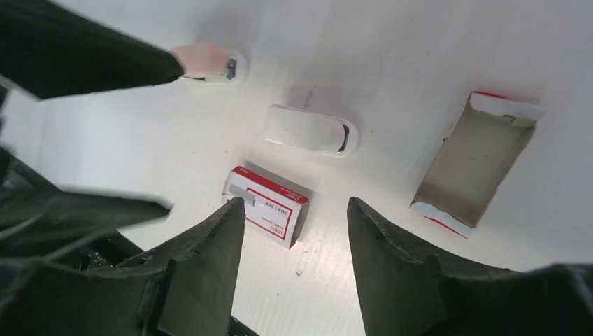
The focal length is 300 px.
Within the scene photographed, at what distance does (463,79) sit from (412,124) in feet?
0.129

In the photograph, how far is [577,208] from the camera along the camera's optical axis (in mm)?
160

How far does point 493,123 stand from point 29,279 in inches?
7.94

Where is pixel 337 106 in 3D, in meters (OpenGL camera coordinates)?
(0.027, 0.044, -0.215)

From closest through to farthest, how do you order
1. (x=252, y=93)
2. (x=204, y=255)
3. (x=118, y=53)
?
1. (x=204, y=255)
2. (x=118, y=53)
3. (x=252, y=93)

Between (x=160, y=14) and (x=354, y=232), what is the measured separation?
0.285m

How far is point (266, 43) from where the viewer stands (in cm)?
23.9

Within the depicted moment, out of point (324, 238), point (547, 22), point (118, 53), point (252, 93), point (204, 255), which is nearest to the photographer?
point (204, 255)

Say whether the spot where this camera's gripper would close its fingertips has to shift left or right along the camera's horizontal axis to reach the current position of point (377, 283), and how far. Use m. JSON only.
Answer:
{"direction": "right", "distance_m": 0.027}

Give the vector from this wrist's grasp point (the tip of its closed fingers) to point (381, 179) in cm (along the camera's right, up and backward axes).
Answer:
(5.8, 0.9, -5.4)

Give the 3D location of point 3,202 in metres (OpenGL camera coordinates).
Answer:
(-0.081, -0.009, -0.082)

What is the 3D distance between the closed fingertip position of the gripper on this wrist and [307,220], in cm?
8.3

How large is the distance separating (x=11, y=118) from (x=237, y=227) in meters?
0.495

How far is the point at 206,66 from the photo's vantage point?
217mm

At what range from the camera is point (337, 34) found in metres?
0.213

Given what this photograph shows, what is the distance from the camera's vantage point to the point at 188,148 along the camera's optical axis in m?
0.279

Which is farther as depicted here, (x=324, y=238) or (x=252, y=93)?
(x=252, y=93)

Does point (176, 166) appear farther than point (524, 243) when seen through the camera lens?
Yes

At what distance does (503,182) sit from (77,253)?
0.432 metres

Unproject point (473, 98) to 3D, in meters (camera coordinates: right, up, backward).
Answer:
(0.099, 0.040, -0.170)

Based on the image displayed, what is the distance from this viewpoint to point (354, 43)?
208mm

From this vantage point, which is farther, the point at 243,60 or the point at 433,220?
the point at 243,60

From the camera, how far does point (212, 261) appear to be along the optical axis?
0.299 ft

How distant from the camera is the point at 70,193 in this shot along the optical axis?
90mm

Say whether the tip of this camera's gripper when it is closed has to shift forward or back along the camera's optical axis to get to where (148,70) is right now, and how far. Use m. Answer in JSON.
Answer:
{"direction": "back", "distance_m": 0.022}

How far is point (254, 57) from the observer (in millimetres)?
244

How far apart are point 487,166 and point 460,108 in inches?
1.49
